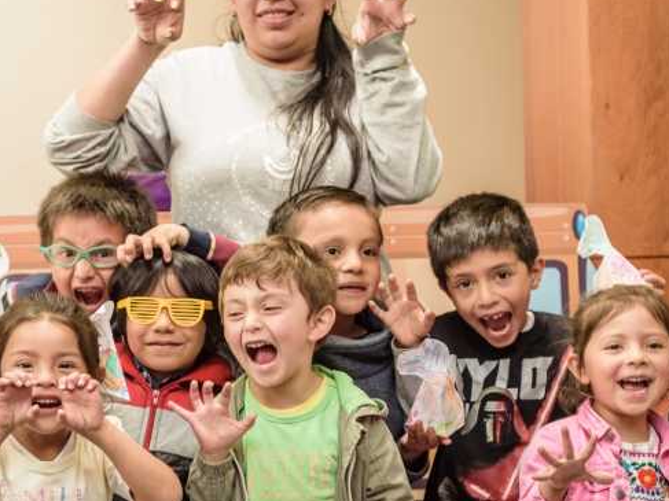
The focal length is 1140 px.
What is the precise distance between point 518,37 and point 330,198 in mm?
3760

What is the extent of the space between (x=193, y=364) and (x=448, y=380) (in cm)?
57

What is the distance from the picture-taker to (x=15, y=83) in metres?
5.74

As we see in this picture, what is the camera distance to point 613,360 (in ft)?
8.11

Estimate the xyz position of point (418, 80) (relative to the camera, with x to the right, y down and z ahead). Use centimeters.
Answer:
(20, -41, 278)

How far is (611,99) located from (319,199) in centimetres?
174

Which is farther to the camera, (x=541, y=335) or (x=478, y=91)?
(x=478, y=91)

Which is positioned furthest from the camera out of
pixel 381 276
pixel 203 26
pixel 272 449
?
pixel 203 26

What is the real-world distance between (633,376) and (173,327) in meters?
0.99

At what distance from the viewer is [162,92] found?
9.23 ft

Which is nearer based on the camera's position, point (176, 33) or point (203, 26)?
point (176, 33)

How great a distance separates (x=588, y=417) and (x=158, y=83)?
4.26ft

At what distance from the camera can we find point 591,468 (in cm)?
242

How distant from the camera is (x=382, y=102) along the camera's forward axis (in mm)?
2750

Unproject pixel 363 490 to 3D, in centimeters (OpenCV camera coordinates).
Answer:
(6, 50, 235)

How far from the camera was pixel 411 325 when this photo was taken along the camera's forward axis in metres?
2.59

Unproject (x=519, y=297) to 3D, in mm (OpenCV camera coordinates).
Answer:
(431, 109, 2692)

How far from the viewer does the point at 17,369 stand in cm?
214

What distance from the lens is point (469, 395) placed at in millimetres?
2638

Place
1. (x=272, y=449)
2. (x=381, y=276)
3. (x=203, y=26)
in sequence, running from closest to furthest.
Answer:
(x=272, y=449) < (x=381, y=276) < (x=203, y=26)

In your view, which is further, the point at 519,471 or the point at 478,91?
the point at 478,91

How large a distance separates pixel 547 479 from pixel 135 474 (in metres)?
0.82

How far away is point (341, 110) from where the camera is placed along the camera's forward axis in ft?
9.11
